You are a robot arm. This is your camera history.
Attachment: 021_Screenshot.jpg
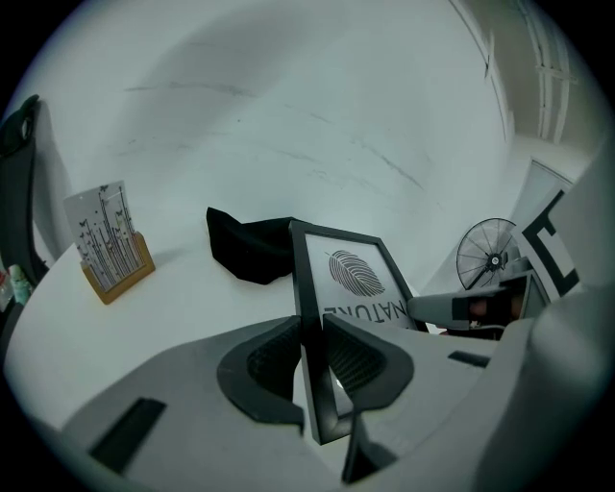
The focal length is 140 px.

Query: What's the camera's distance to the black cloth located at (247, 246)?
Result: roughly 24.6 cm
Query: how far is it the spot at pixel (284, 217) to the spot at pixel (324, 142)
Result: roughly 23.5 cm
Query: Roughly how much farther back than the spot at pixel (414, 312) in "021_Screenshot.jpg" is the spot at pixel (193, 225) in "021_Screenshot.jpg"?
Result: roughly 15.2 cm
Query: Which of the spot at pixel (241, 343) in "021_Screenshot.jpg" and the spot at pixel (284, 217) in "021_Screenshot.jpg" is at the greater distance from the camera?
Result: the spot at pixel (284, 217) in "021_Screenshot.jpg"
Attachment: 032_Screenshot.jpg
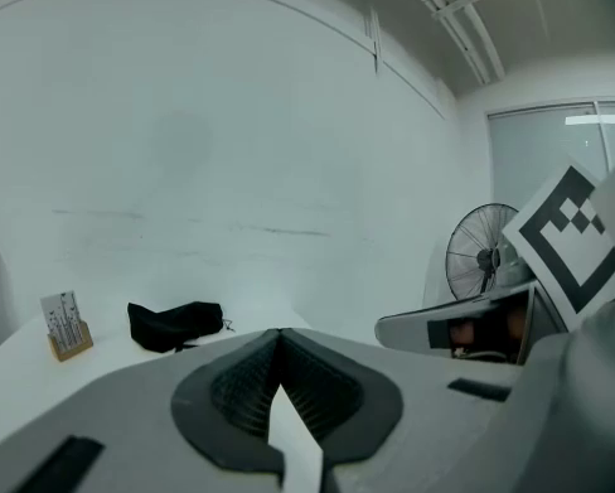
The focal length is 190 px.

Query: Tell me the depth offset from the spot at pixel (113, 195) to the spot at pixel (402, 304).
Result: roughly 88.9 cm
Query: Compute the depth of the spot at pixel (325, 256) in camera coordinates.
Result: roughly 84.4 cm
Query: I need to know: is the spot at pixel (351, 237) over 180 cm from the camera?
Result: no
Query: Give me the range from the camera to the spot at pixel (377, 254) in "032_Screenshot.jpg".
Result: roughly 103.2 cm
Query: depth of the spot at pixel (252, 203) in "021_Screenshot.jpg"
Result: roughly 36.9 cm
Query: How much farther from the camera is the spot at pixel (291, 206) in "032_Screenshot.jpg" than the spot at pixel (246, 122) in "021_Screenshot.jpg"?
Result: 46.5 cm
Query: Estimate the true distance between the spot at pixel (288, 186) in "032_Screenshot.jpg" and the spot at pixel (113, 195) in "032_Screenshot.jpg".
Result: roughly 60.2 cm
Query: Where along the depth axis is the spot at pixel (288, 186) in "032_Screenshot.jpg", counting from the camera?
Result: roughly 69.6 cm
